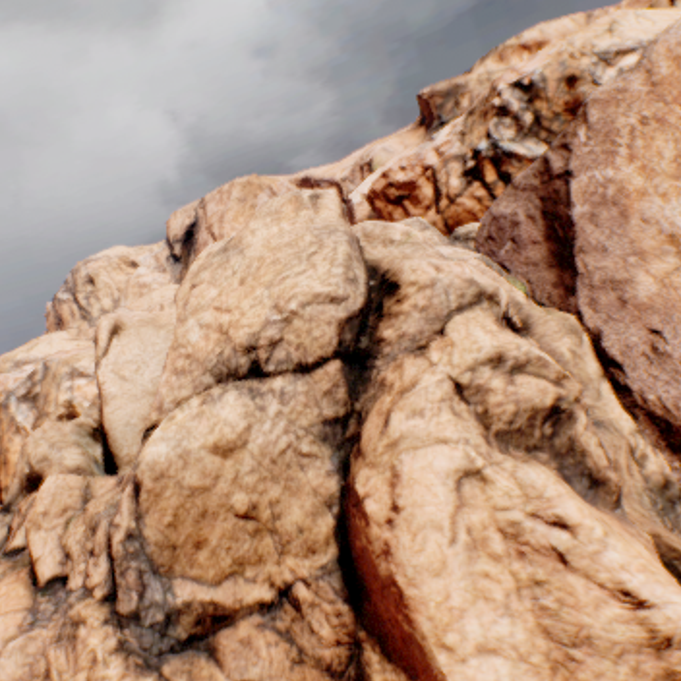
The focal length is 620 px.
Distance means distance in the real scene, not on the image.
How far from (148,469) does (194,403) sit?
81cm

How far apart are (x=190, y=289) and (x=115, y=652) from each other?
3850 mm

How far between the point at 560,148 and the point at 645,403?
3182 millimetres

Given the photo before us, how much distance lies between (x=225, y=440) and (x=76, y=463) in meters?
5.21

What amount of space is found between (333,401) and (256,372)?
0.83 metres

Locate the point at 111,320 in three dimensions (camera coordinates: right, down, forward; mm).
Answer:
(-3748, -330, 9601)

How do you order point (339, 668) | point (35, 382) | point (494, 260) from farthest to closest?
point (35, 382), point (494, 260), point (339, 668)

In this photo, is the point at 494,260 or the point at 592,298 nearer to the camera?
the point at 592,298

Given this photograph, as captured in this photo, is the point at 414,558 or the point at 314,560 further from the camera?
the point at 314,560

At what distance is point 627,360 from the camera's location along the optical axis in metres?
6.89

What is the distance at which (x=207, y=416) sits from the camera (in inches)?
239

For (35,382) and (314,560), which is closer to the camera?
(314,560)

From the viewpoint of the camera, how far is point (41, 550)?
722 cm

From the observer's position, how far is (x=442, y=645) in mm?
4582

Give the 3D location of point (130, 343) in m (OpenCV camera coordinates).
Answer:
(-3.35, 0.04, 9.41)

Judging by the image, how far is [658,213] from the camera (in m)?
7.12

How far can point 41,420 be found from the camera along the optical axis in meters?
48.9

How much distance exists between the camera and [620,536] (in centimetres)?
449

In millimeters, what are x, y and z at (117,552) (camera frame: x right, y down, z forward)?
(-2390, 2237, 6393)

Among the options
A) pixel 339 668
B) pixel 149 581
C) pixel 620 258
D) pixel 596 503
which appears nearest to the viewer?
pixel 596 503

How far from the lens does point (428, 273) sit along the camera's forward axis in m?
5.90

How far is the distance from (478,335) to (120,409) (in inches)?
217

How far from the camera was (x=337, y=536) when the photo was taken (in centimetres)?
591
